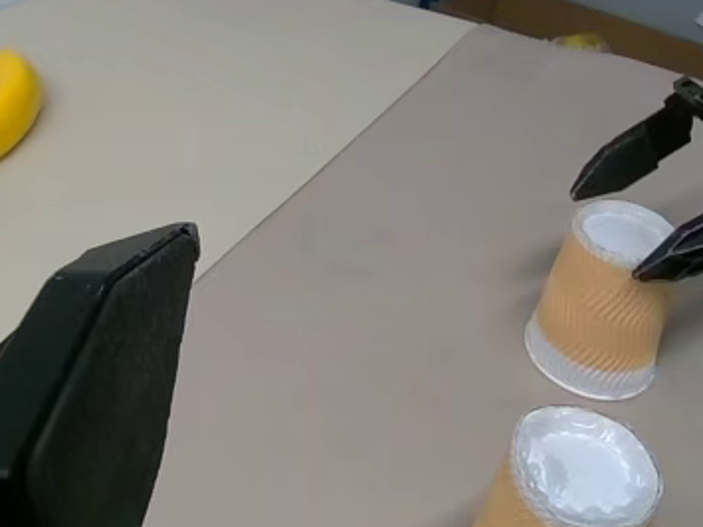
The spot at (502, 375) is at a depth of 404 mm.
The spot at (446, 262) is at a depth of 475 mm.
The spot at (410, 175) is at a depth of 550 mm.
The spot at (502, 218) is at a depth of 515 mm.
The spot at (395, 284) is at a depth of 456 mm.
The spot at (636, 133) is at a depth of 399 mm.
